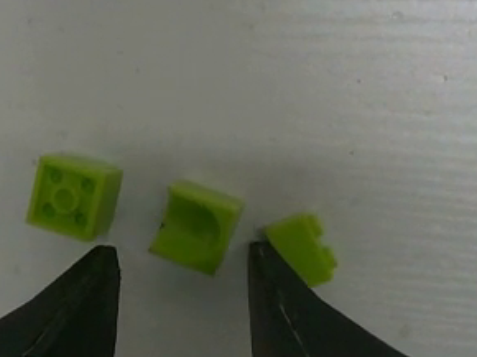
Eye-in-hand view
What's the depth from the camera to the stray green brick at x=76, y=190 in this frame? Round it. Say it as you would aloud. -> Six inches.
